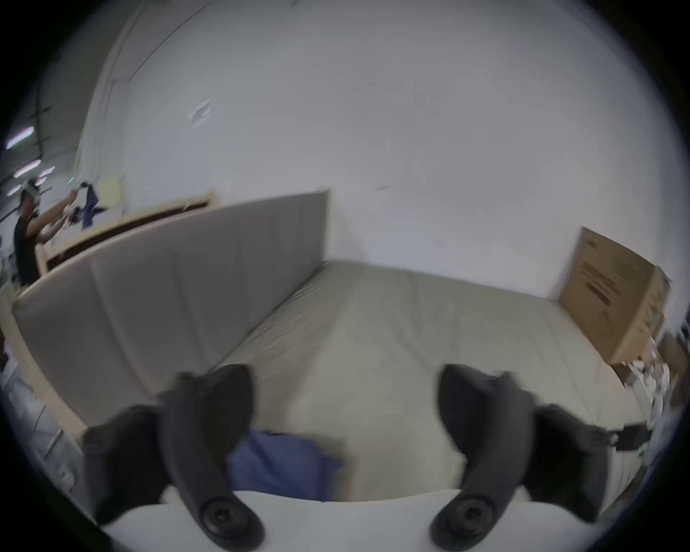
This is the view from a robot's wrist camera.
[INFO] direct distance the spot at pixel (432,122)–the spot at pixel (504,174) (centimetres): 42.7
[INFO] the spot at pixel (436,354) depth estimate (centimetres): 52.0
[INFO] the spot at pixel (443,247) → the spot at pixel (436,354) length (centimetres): 60.7
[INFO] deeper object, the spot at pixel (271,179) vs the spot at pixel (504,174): spot at pixel (271,179)
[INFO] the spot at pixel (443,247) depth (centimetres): 94.6
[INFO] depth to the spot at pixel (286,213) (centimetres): 63.1
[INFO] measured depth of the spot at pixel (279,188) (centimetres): 103.9
